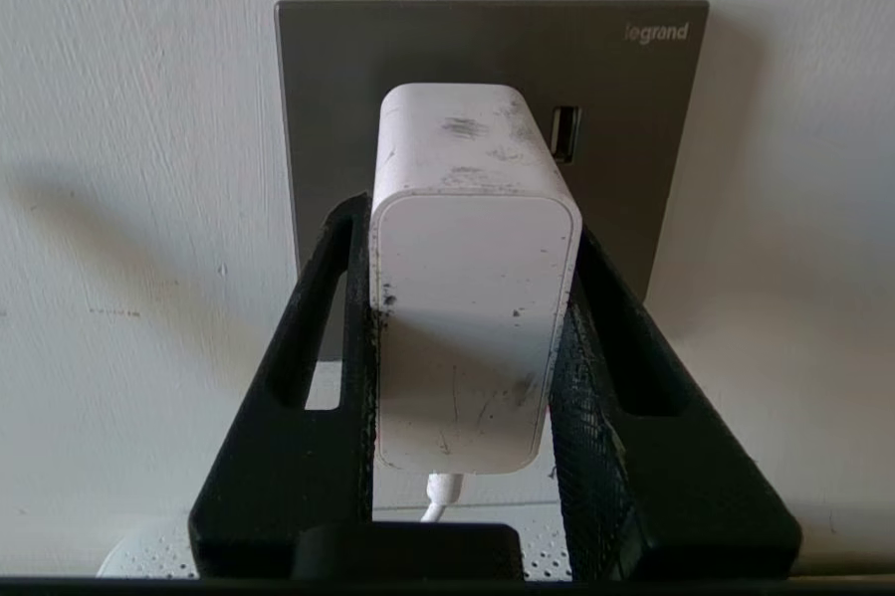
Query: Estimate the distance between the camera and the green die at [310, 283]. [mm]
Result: No green die in this image.
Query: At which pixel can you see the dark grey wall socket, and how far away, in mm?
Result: [626, 99], 136 mm
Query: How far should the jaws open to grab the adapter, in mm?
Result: 30 mm.
